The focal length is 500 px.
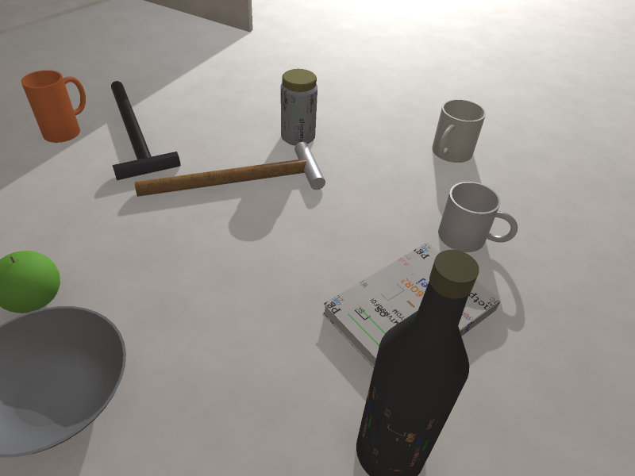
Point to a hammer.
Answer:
[138,143]

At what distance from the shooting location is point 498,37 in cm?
137.3

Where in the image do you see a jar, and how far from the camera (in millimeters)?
(298, 106), 890 millimeters

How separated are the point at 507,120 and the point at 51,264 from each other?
2.967ft

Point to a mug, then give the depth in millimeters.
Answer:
[471,224], 731 millimeters

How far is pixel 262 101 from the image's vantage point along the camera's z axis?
106.8 cm

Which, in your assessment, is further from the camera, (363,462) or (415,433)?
(363,462)

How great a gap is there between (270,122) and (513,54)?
0.72 metres

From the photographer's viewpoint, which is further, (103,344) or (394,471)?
(103,344)

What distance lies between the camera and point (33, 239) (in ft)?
2.45

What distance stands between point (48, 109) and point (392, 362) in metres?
0.79

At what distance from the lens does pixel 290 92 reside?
877mm

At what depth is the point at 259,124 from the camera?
1.00 meters

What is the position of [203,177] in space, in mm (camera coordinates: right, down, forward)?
(-192, -102, 836)

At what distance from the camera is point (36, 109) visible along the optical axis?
0.88 m

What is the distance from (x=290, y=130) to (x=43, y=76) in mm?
456

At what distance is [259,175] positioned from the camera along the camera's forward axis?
0.86m

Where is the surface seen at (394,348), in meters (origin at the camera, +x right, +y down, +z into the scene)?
(0.062, 0.088, 0.397)

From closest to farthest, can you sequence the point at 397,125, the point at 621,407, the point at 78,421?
1. the point at 78,421
2. the point at 621,407
3. the point at 397,125

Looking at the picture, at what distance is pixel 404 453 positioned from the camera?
1.516 feet
